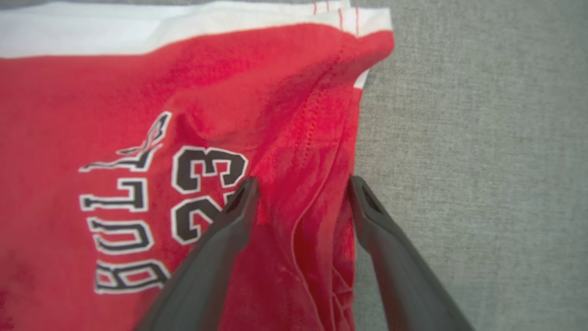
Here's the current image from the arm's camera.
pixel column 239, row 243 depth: 0.08 m.
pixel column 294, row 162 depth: 0.09 m.
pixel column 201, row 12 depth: 0.10 m.
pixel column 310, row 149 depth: 0.09 m.
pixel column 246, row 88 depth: 0.09 m.
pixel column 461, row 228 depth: 0.10 m.
